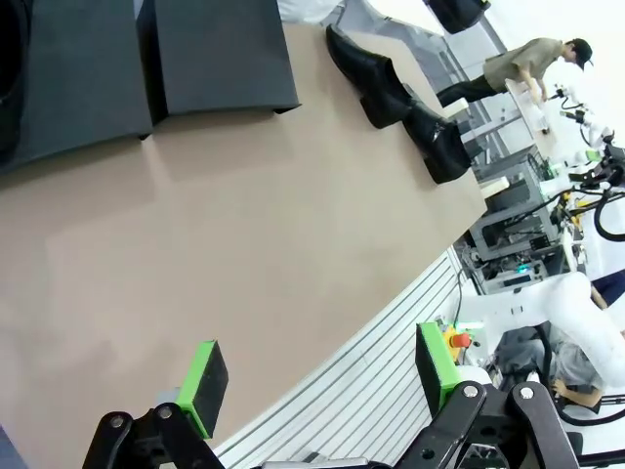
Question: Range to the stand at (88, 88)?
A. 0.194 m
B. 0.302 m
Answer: B.

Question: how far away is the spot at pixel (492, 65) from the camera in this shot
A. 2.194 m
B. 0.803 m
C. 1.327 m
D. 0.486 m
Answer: A.

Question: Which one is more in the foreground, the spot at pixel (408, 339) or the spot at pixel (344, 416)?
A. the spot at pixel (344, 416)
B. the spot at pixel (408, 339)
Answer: A.

